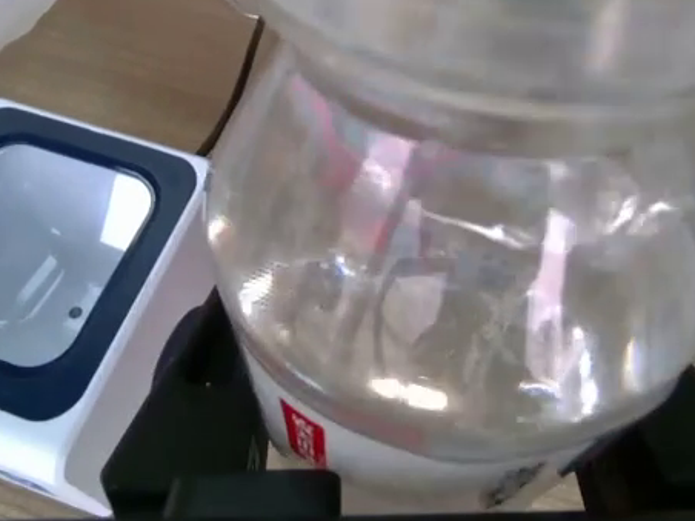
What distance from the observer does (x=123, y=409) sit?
6.41 inches

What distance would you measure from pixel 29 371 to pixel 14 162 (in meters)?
0.077

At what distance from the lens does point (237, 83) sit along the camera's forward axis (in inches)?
11.73

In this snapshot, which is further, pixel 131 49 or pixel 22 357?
pixel 131 49

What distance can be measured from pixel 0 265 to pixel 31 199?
0.025 m

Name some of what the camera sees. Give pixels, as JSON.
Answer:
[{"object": "clear plastic bottle", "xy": [466, 288]}]

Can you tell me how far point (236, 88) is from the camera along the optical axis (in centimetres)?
29.7

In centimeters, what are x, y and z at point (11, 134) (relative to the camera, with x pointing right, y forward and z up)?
(-12.0, 18.0, 4.5)

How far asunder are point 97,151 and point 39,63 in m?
0.170

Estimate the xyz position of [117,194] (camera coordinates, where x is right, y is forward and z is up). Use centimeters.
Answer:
(-8.0, 17.6, 2.3)

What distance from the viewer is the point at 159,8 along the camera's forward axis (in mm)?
337

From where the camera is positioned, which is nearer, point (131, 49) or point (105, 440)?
point (105, 440)

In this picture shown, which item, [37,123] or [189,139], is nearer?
[37,123]

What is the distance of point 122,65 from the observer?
0.304 m

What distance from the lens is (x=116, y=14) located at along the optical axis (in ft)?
1.081

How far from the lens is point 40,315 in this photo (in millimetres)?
154

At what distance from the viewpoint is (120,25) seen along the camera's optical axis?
324 millimetres

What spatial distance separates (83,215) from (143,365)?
54 mm
